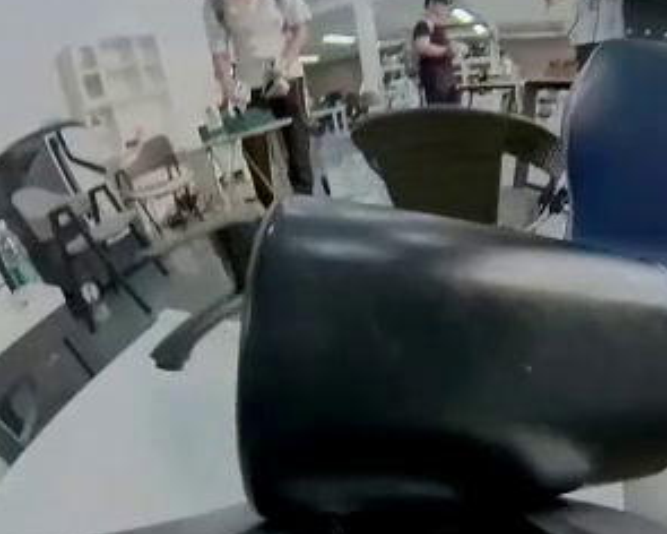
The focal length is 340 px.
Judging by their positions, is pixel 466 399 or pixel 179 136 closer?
pixel 466 399

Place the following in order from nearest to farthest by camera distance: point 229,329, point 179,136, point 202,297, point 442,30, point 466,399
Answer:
point 466,399 → point 229,329 → point 202,297 → point 442,30 → point 179,136

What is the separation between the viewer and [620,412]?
2.38 inches

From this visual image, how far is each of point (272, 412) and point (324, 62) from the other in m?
6.302

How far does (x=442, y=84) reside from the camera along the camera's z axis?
113.07 inches

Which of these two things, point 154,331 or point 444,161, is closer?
point 154,331

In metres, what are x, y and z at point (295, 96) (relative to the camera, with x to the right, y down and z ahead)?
(-0.222, -0.879, 1.761)

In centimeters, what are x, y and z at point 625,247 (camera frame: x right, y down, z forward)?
(53.3, -5.6, 49.2)

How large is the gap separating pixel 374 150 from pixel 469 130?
0.741ft

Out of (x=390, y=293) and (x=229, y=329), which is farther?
(x=229, y=329)

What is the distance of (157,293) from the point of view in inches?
75.69

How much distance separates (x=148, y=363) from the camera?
0.465 meters

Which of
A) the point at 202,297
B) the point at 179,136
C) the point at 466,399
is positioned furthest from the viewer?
the point at 179,136

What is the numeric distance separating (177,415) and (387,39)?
6.295m

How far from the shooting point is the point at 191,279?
6.515 ft

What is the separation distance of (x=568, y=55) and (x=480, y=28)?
177.1 cm

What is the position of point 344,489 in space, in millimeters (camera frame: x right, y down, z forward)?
(0, 51, 69)

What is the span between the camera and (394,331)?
0.069 m

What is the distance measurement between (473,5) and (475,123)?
21.220 feet

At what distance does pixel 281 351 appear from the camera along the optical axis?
0.232ft

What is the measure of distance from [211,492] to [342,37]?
6.372 m

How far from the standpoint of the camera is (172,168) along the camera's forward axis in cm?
261.3

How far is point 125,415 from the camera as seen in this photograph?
0.388m
